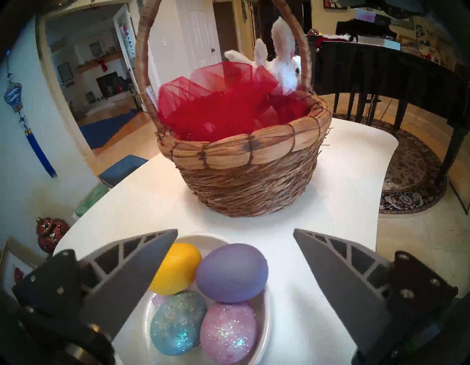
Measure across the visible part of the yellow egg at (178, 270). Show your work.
Physical span ≈ 4.7 cm
Edges: (165, 295), (192, 244)
Span in pixels = sqrt((192 - 165)^2 + (295 - 244)^2) = 58 px
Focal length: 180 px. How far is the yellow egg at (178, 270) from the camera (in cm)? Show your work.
Depth = focal length * physical span / span in pixels = 180 * 4.7 / 58 = 14.6 cm
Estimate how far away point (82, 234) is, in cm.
26.3
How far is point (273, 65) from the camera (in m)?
0.251
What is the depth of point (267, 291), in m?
0.130
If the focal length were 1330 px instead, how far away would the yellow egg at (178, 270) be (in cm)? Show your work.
Depth = focal length * physical span / span in pixels = 1330 * 4.7 / 58 = 107.8 cm
